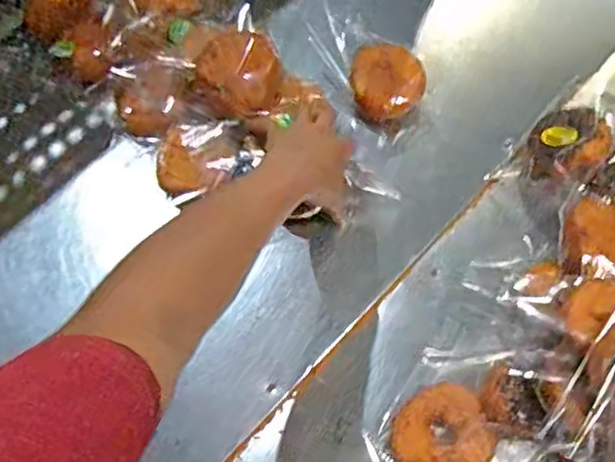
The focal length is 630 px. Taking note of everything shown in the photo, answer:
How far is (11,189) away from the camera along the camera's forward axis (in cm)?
84.8

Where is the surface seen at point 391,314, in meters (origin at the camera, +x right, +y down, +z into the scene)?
(0.095, 0.097, 0.692)

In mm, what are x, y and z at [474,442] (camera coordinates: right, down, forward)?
(163, 208, 580)

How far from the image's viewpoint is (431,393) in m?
0.61

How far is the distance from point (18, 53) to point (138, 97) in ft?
0.72

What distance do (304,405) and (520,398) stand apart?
224mm

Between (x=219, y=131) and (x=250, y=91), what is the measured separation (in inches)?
2.35

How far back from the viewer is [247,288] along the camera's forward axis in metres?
0.71

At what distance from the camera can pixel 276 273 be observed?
714 millimetres

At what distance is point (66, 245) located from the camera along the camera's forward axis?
0.82 meters

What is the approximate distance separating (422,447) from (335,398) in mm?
111

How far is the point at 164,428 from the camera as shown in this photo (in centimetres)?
64.5

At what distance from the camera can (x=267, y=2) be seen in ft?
3.41

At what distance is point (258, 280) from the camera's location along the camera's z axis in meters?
0.71

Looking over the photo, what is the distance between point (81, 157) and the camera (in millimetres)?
857

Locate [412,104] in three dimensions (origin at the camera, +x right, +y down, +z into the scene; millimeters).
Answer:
(133, -150, 798)
